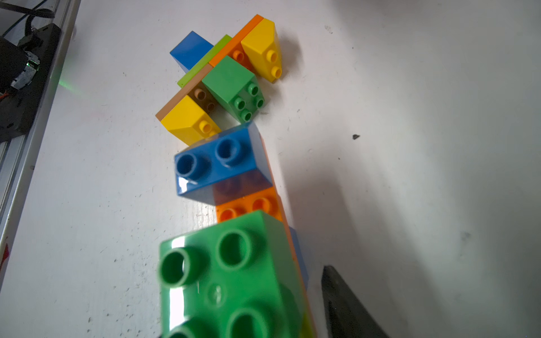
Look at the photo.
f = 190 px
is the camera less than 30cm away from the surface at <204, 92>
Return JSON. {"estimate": true}
